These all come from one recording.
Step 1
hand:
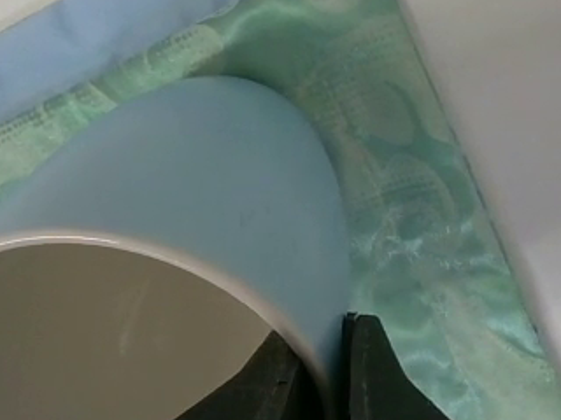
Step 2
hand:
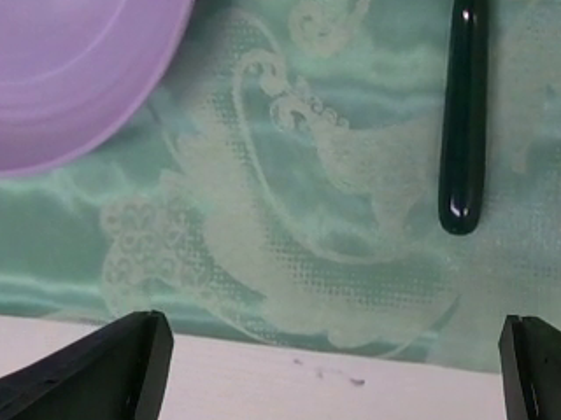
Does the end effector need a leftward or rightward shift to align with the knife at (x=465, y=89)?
right
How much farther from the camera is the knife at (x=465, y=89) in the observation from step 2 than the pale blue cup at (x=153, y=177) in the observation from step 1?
9.0 centimeters
